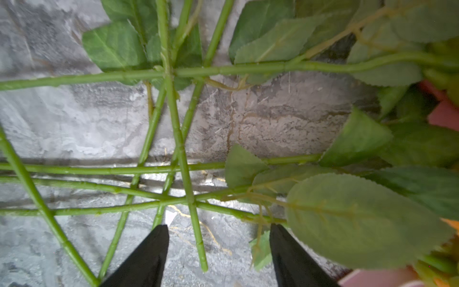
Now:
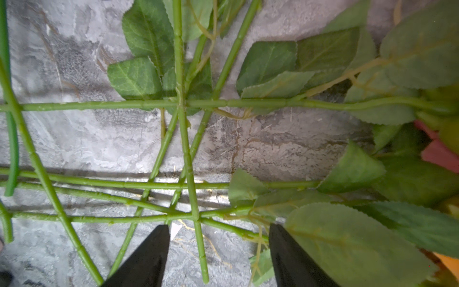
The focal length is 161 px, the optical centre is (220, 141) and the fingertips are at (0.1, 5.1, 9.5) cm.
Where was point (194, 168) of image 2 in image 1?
[186, 149]
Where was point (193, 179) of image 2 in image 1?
[186, 159]
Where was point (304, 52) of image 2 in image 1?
[302, 10]
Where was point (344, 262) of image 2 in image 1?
[353, 233]
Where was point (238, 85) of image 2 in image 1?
[230, 53]
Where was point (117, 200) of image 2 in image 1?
[105, 189]
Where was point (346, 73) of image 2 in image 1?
[350, 26]
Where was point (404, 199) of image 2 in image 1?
[414, 163]
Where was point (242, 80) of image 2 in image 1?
[234, 45]
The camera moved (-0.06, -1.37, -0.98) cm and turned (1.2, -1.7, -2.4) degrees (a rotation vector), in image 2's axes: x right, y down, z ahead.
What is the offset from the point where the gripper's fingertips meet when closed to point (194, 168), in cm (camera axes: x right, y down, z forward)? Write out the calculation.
Match in image 1: (186, 149)
Lens distortion: small, but non-square pixels can throw off triangulation
Estimated depth ≈ 13.6 cm
Right of the camera ≈ -2.2 cm
Down from the camera ≈ 2.1 cm
From the fingertips = (right, down, depth) − fingertips = (-2.2, 2.1, 13.6) − (0.1, 5.1, 9.5) = (-2.3, -3.0, 4.1) cm
Between the fingers? no
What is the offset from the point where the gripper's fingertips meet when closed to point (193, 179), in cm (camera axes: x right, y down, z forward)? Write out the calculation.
Match in image 1: (186, 159)
Lens distortion: small, but non-square pixels can throw off triangulation
Estimated depth ≈ 12.2 cm
Right of the camera ≈ -2.1 cm
Down from the camera ≈ 2.7 cm
From the fingertips = (right, down, depth) − fingertips = (-2.1, 2.7, 12.2) − (0.1, 5.1, 9.5) = (-2.2, -2.4, 2.7) cm
Between the fingers? no
